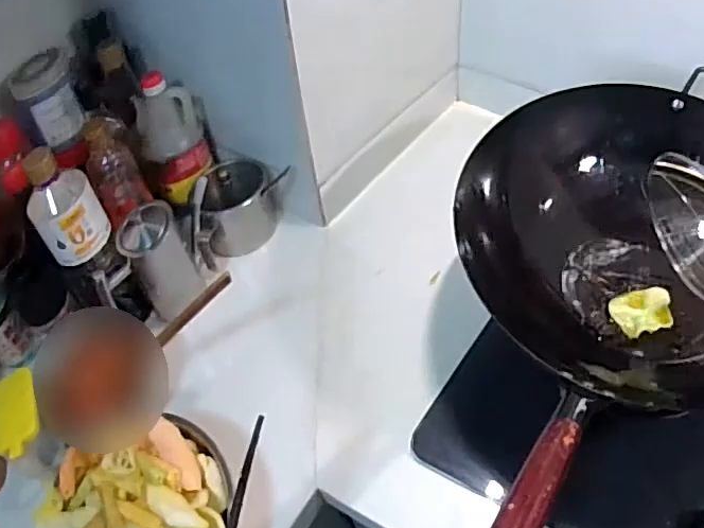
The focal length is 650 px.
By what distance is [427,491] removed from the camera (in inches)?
24.01

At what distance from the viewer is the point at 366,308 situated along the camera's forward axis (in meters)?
0.77

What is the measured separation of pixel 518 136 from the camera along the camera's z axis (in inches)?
23.97

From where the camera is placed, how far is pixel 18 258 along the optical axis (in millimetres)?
799

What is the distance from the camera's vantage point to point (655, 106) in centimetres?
68.0

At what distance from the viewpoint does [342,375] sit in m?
0.72
